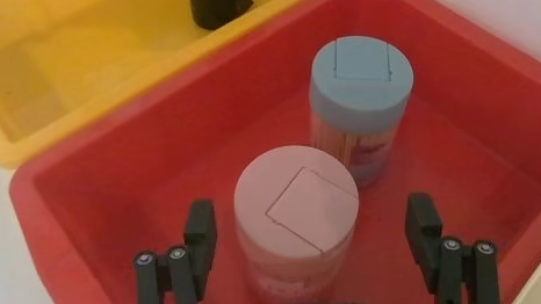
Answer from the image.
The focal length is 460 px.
how wide the pink-lidded jar at (295, 221) is? Use a full sentence. The physical width of the pink-lidded jar at (295, 221) comes out to 4.6 centimetres.
Measure the blue-lidded jar at (361, 105) to the pink-lidded jar at (295, 221), straight line. Use a full sentence. The direct distance between the blue-lidded jar at (361, 105) and the pink-lidded jar at (295, 221) works out to 6.5 centimetres.
